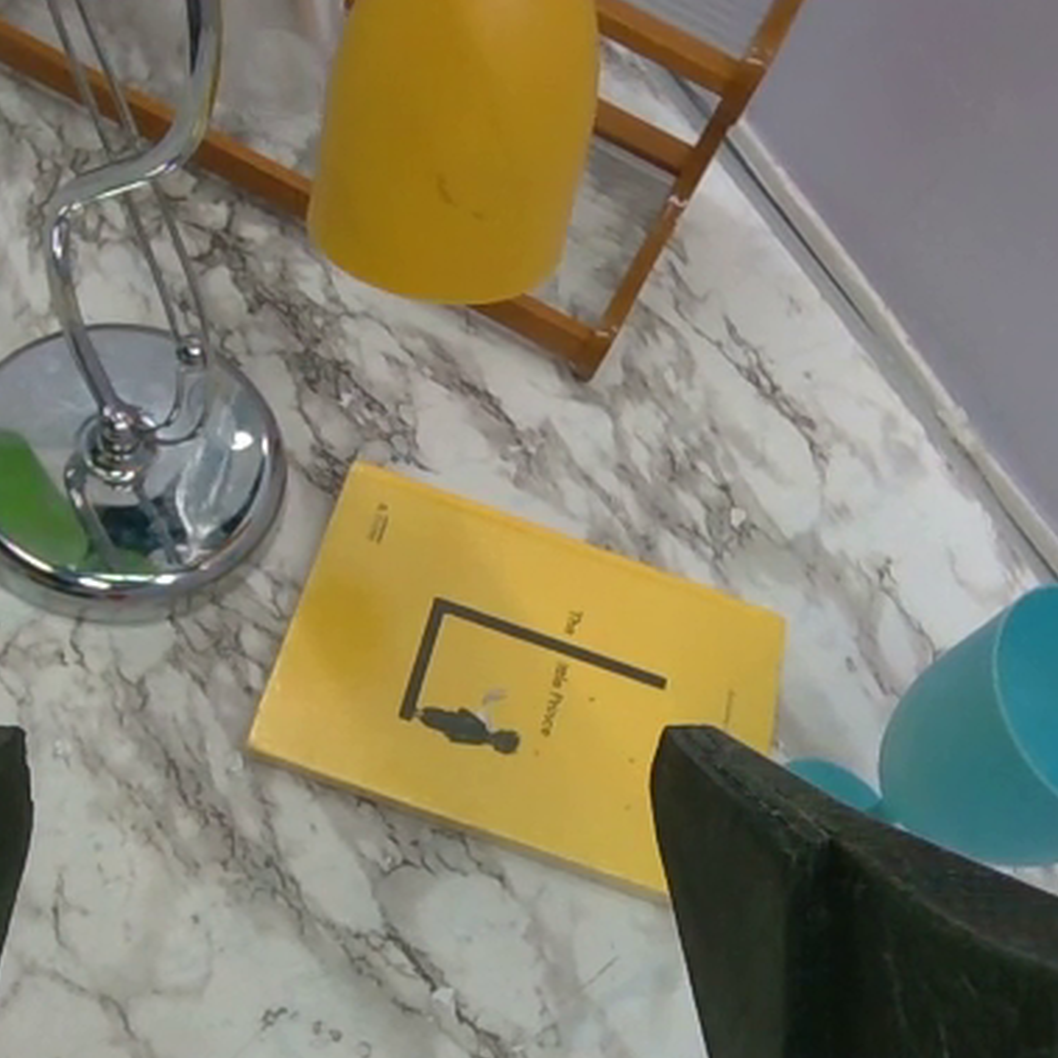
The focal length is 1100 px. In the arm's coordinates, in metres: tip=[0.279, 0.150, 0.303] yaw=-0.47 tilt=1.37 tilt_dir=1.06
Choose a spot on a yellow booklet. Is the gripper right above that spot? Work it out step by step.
Yellow booklet: pixel (484, 674)
Where the gripper would land: (203, 1027)
Error right in the image ~ 0.107 m
Error up in the image ~ 0.142 m
Image right, in the arm's axes = (cos(yaw), sin(yaw)) = (cos(-0.47), sin(-0.47)) = (0.892, -0.453)
Image up, in the arm's axes = (-sin(yaw), cos(yaw)) = (0.453, 0.892)
Move = error right * image right + error up * image up = 0.107 * (0.892, -0.453) + 0.142 * (0.453, 0.892) = (0.160, 0.078) m
New position = tip + move = (0.279, 0.150) + (0.160, 0.078) = (0.439, 0.228) m
Length of the move = sqrt(0.160**2 + 0.078**2) = 0.178 m
Lined up (within 0.02 m)? 0.178 >= 0.02, so no
